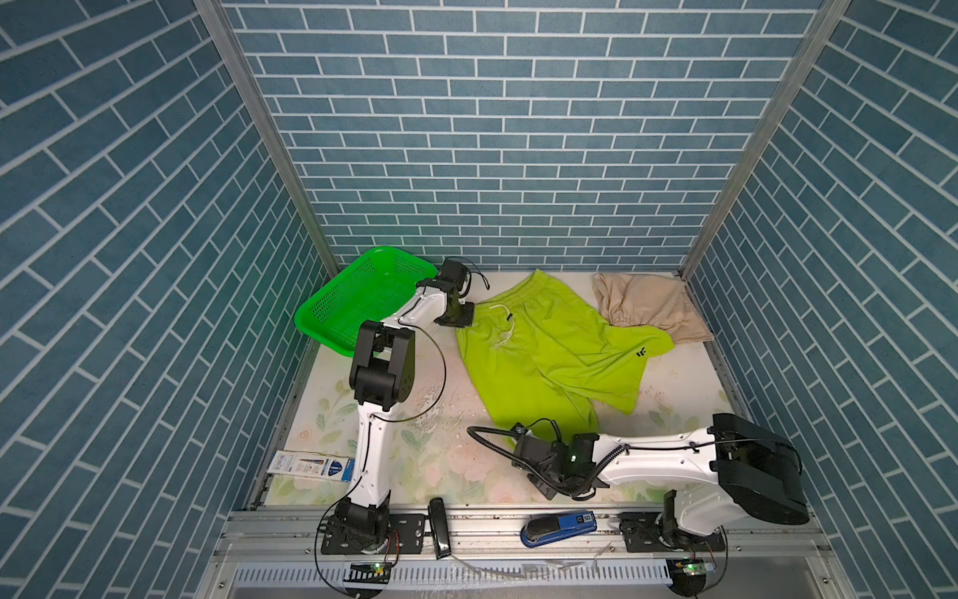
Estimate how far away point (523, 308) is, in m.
1.124
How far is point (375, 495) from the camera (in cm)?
64.6
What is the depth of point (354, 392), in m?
0.620
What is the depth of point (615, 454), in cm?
53.0
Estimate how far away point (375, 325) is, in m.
0.624
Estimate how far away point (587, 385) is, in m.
0.977
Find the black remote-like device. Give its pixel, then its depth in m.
(436, 511), 0.746 m
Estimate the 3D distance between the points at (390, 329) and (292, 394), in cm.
58.5
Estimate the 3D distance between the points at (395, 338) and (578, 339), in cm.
62.1
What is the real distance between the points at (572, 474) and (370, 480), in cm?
34.7
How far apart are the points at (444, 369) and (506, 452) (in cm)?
17.8
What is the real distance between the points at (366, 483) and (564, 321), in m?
0.678
